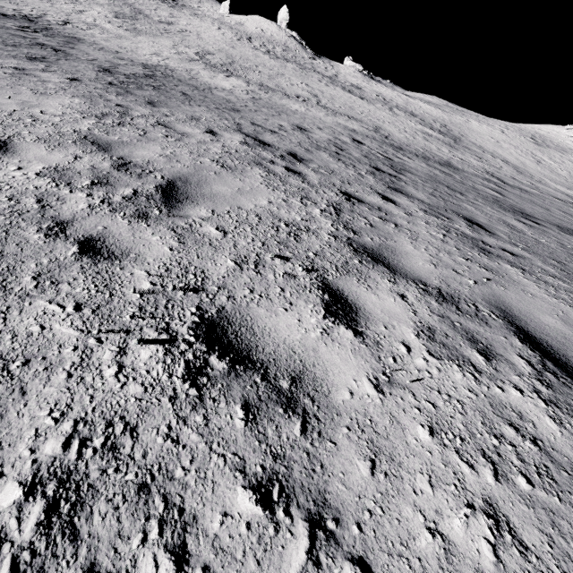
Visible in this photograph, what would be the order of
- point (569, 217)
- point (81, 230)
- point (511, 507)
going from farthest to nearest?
point (569, 217)
point (81, 230)
point (511, 507)

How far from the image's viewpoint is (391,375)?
194 centimetres

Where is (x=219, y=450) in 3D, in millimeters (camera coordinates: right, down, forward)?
(-311, 766, 1335)

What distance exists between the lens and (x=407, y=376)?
1969mm

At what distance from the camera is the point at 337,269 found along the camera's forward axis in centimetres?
288

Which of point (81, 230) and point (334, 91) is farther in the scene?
point (334, 91)

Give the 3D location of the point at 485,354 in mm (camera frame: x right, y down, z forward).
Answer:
(1636, 555, 2354)

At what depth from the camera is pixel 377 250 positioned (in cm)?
347

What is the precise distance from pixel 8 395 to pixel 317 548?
4.93 feet

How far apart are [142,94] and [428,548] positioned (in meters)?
10.5

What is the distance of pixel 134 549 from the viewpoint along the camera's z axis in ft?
3.35

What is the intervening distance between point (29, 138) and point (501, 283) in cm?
622

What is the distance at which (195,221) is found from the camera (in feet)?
9.73

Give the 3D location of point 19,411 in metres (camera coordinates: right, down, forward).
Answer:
(-1.18, 0.55, 1.27)

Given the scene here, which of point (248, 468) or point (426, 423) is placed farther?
point (426, 423)

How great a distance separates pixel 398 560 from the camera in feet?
3.83

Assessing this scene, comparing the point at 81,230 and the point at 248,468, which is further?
the point at 81,230

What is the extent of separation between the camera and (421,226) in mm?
4750

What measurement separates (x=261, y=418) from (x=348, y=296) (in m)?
1.39

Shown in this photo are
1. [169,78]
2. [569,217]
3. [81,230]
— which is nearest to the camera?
[81,230]

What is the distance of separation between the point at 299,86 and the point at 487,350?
29.2 meters

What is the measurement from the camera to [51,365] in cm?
146

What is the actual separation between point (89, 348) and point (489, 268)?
179 inches
